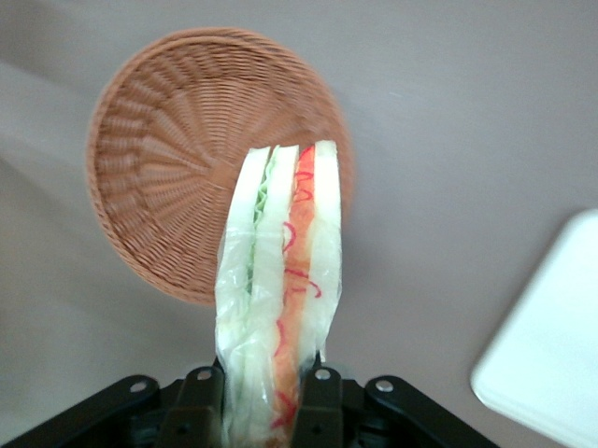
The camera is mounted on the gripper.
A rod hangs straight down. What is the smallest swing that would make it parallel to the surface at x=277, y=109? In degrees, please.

roughly 88 degrees

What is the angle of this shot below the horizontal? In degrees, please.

roughly 79 degrees

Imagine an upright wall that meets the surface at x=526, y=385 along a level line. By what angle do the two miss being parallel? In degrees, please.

roughly 89 degrees

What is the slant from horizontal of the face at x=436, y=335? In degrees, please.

roughly 0 degrees

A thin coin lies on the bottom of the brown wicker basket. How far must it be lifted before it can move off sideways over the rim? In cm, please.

roughly 4.6 cm

